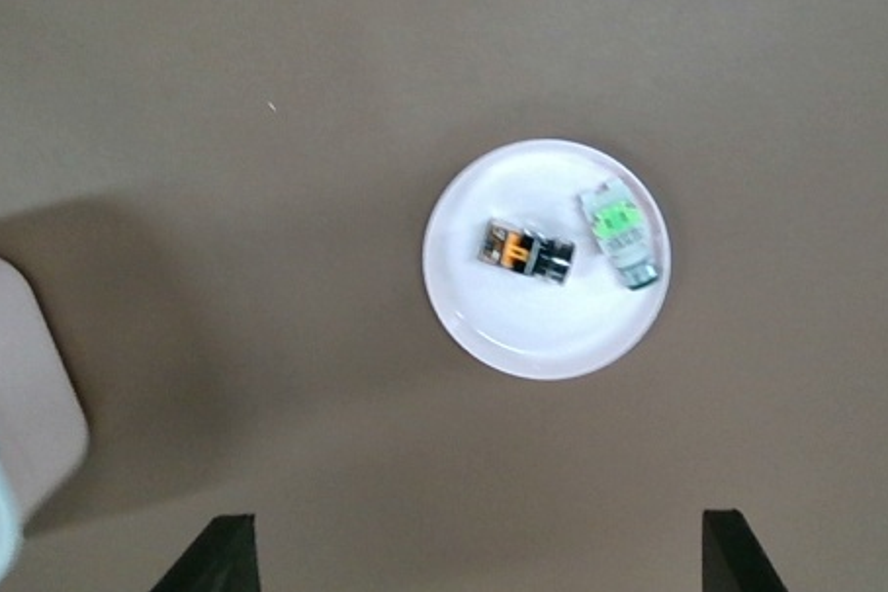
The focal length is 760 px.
- finger-to-white plate at pixel (531, 327) gap: 429 millimetres
